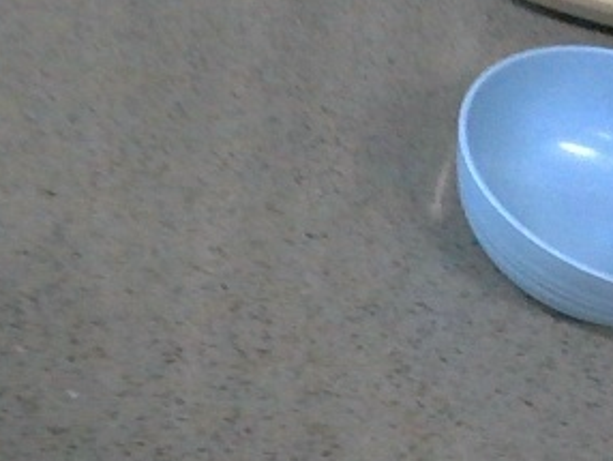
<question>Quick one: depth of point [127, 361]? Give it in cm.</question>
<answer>Looks like 30.6 cm.</answer>
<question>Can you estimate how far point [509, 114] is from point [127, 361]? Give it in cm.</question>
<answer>Roughly 19.0 cm in a straight line.</answer>
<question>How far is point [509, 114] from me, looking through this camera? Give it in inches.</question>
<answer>Close to 14.6 in.</answer>
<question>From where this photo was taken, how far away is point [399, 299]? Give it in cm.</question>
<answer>It's roughly 34.0 cm from the lens.</answer>
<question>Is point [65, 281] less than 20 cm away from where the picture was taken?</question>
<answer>no</answer>
